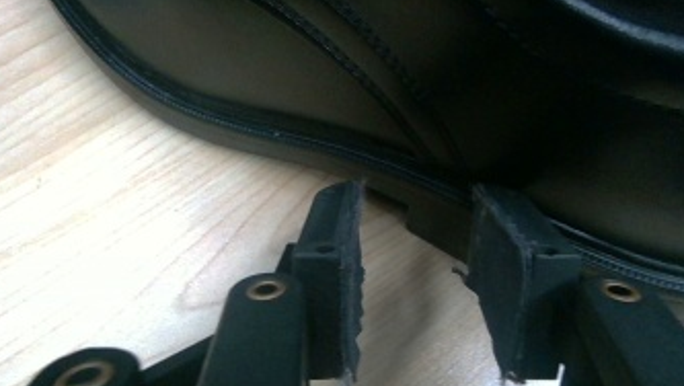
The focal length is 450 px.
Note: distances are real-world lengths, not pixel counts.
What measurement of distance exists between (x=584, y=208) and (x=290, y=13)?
67 millimetres

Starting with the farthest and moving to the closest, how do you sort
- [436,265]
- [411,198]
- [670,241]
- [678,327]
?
[436,265], [411,198], [670,241], [678,327]

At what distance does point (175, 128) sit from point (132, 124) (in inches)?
0.57

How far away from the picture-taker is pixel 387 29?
78mm

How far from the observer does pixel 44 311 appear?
125mm

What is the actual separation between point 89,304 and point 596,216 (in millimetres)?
129

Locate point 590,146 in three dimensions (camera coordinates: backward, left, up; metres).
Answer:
(-0.072, -0.042, 0.008)

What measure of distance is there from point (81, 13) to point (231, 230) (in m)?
0.07

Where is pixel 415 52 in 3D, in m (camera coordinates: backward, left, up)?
(-0.077, -0.013, 0.024)

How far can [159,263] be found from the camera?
13.1cm

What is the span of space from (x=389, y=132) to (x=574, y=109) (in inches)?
1.50

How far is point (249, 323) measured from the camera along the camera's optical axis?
0.06m

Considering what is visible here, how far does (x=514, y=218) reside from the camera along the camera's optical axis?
0.08 meters

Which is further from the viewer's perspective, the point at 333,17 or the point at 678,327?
the point at 333,17

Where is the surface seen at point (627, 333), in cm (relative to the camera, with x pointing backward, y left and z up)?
(-5.7, -3.9, -1.9)

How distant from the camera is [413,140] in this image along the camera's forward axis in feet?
0.31

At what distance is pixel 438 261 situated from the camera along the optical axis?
129 millimetres

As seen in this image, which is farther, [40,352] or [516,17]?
[40,352]

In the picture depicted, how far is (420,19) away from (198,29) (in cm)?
5.3

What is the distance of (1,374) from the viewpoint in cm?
11.8

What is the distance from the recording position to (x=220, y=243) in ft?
0.44

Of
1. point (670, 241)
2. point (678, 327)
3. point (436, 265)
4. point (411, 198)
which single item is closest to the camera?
point (678, 327)

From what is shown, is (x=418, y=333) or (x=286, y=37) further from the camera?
(x=418, y=333)
